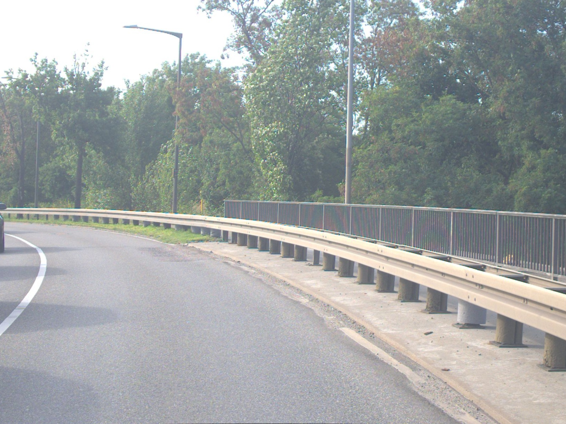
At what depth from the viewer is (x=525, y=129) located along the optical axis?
30449 millimetres

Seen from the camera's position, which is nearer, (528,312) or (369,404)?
(369,404)

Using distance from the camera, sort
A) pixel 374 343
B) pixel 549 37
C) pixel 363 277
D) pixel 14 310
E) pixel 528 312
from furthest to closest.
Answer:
pixel 549 37
pixel 363 277
pixel 14 310
pixel 374 343
pixel 528 312

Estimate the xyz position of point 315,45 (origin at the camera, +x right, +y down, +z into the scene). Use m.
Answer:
(1.02, -5.18, 38.00)

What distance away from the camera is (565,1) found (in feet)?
108

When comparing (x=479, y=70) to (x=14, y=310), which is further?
(x=479, y=70)

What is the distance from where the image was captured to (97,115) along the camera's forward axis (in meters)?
56.3

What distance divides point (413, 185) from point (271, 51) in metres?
15.3

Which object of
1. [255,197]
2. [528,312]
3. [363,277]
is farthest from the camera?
[255,197]

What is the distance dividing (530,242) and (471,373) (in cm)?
994

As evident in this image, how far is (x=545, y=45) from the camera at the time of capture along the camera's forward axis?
1230 inches

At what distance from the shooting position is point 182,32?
54.3 meters

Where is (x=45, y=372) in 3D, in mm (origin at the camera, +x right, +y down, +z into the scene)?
(-1951, 1310, 9944)

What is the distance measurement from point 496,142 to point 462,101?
5533mm

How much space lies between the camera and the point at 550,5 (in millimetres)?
31518

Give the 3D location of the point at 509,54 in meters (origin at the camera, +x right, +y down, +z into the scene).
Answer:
(5.97, -4.13, 32.10)

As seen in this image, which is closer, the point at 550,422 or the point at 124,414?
the point at 550,422

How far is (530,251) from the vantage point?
735 inches

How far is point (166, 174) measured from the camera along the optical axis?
66694 millimetres

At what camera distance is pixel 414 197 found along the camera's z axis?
97.5 feet

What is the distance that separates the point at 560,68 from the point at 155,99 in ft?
139

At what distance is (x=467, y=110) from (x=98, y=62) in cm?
2932

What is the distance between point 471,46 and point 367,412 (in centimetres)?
2420
